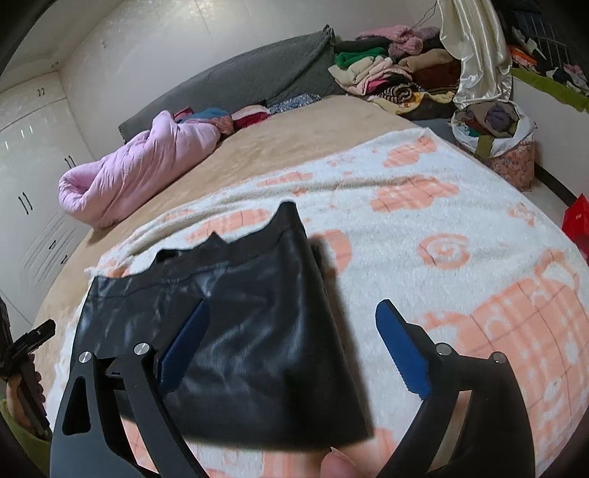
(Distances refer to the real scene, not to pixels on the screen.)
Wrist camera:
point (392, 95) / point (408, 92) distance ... 11 centimeters
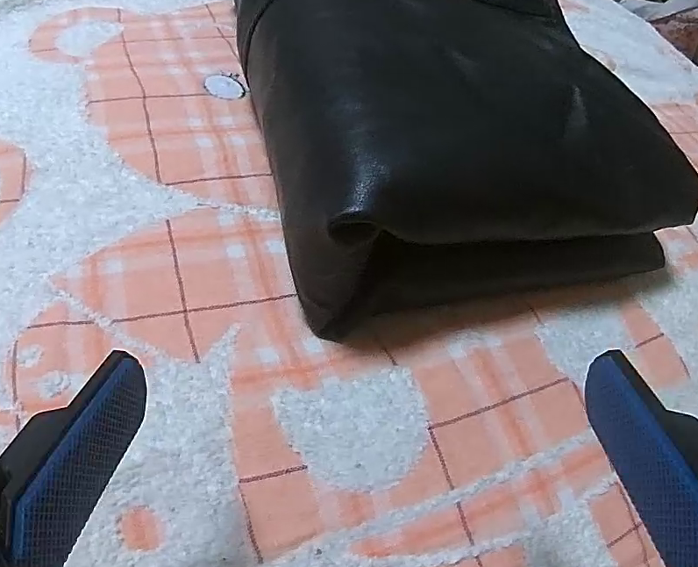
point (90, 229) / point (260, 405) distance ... 12 centimeters
